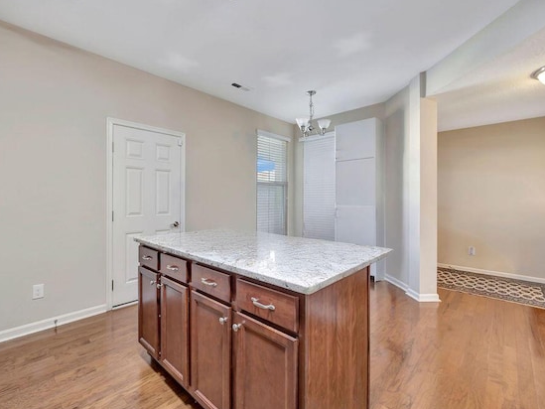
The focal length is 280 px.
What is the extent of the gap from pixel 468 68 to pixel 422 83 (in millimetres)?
673

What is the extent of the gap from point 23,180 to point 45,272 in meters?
0.86

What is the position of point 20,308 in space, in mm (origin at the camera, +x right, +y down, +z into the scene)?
(-2212, 909, 2342)

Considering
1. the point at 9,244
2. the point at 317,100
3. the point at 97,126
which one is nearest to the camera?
the point at 9,244

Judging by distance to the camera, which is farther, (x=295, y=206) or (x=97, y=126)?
(x=295, y=206)

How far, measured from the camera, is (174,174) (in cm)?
349

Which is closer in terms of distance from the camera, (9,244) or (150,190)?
(9,244)

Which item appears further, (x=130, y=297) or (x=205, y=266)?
(x=130, y=297)

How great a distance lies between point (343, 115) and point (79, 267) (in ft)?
14.4

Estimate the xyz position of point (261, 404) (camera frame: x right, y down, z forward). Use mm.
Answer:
(-49, 858, 1193)

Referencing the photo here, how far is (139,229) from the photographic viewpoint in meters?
3.15

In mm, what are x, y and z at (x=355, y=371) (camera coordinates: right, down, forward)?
(405, 817, 1378)

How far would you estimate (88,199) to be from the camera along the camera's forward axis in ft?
9.02

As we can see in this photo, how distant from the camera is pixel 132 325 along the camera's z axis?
2.62 metres

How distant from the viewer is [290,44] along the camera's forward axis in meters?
2.65

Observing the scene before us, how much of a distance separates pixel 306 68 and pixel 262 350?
296cm

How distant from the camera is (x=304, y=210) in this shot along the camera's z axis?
5.38 meters

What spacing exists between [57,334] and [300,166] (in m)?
4.35

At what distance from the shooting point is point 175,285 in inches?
65.4

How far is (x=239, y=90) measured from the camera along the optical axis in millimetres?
3794

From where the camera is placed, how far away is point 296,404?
1.08 m

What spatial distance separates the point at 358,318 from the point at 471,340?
175 cm

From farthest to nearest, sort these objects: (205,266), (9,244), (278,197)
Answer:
1. (278,197)
2. (9,244)
3. (205,266)
